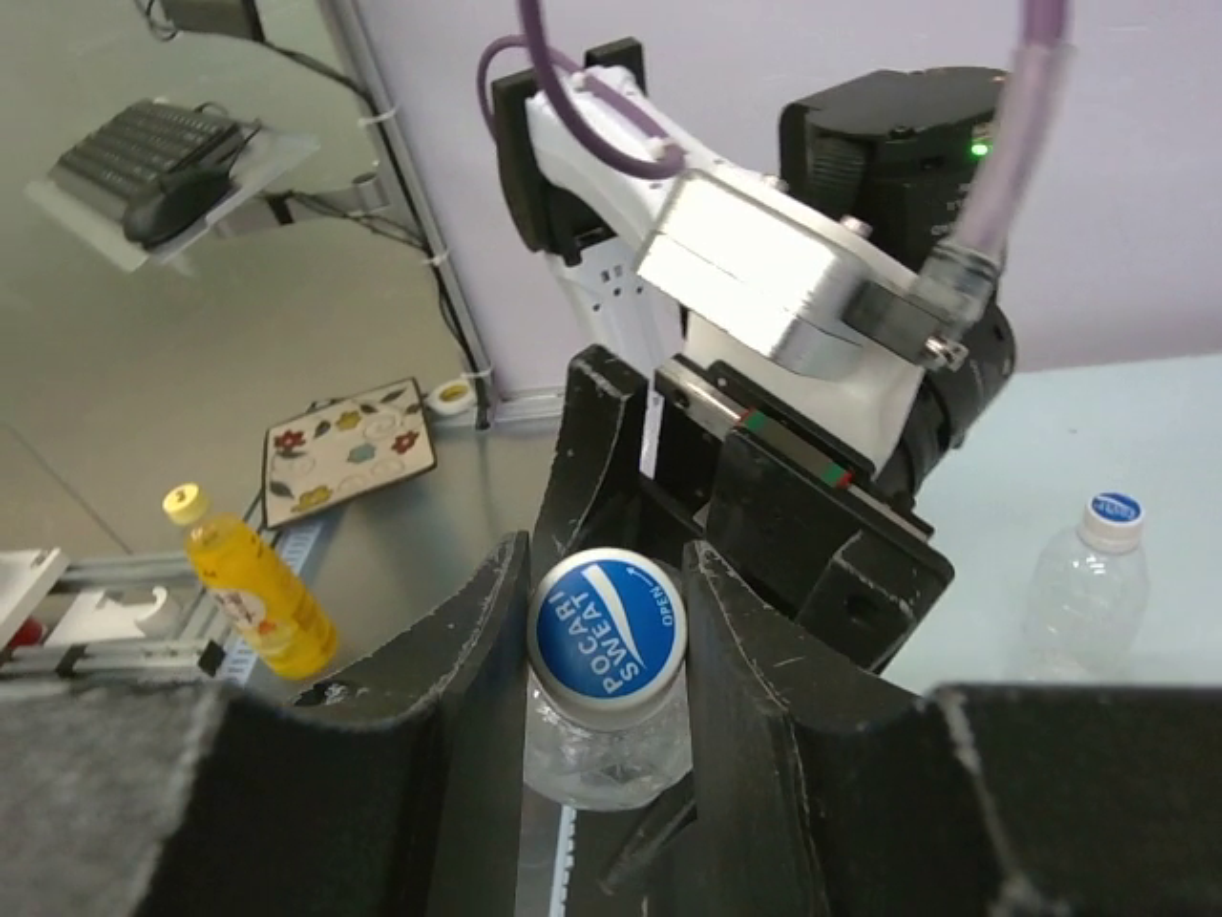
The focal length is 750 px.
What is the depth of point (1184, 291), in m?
0.810
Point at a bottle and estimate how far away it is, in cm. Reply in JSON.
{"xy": [252, 583], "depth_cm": 62.4}
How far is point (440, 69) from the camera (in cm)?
71.6
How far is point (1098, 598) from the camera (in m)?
0.448
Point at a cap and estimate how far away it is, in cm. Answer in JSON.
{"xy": [608, 619], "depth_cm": 11.8}
